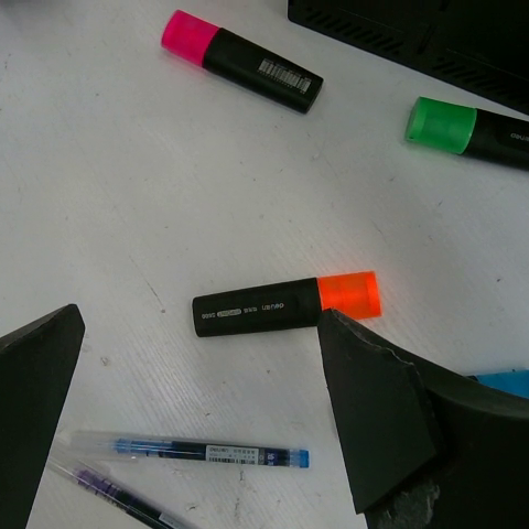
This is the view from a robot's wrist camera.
If you scatter-plot the objects' pixel coordinates on matplotlib's default y-up axes without inverting them, which of the pink highlighter at (206, 44) or the orange highlighter at (294, 303) is plotted lower? Return JSON. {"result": "the pink highlighter"}
Sorting the pink highlighter at (206, 44) and the orange highlighter at (294, 303) by pixel x in ascending order, which comes first, the pink highlighter at (206, 44) or the orange highlighter at (294, 303)? Return JSON. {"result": "the pink highlighter"}
If the arm carries something sideways from the orange highlighter at (294, 303) to the pink highlighter at (206, 44), which direction does it move across the picture, left or right? Return JSON. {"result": "left"}
